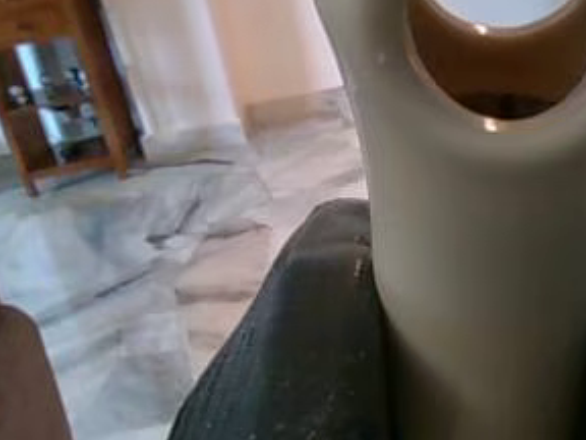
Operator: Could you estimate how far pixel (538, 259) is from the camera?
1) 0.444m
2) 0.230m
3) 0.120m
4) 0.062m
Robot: 4
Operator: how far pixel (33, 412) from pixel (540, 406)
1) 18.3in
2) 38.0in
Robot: 2
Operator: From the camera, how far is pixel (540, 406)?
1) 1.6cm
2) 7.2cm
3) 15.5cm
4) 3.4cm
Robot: 2
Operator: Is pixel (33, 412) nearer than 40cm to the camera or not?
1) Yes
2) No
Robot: 2
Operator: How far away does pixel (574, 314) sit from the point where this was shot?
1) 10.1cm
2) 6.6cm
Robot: 2
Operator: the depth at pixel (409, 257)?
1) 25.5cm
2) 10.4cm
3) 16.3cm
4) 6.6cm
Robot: 4
